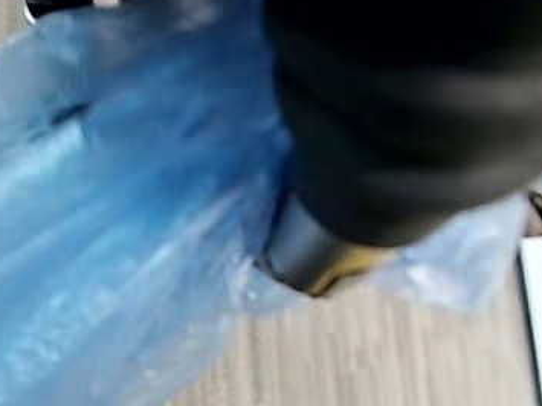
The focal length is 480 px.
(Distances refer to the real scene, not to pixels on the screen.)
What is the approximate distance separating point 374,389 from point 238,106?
1.20 meters

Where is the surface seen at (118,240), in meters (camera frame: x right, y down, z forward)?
(-0.031, 0.008, 0.095)

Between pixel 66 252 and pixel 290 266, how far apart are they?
0.154ft

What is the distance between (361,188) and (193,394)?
0.82m

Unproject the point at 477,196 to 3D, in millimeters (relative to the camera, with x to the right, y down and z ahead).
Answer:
(28, -1, 68)

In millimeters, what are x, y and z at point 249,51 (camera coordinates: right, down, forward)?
(-4, -30, 92)

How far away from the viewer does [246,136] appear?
0.321ft

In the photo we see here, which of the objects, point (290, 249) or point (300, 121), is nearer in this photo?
point (300, 121)

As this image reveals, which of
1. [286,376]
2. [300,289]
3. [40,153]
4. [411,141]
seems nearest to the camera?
[411,141]

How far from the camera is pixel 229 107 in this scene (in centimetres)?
9.6

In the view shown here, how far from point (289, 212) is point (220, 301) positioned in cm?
3.0

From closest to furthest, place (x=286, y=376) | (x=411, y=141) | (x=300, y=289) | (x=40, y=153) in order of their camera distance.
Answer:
(x=411, y=141) < (x=40, y=153) < (x=300, y=289) < (x=286, y=376)

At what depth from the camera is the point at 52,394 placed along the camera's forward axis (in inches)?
3.87

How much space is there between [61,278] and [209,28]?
0.06 meters

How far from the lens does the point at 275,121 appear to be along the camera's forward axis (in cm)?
9.4

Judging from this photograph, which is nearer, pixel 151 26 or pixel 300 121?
pixel 300 121

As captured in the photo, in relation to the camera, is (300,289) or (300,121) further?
(300,289)

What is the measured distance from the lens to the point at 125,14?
91 millimetres

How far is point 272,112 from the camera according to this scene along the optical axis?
9.2 centimetres

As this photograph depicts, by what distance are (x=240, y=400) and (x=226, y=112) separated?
872 millimetres

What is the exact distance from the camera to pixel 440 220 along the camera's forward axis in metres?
0.08

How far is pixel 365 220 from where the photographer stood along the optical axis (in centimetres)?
7.8

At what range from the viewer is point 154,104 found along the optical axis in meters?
0.09
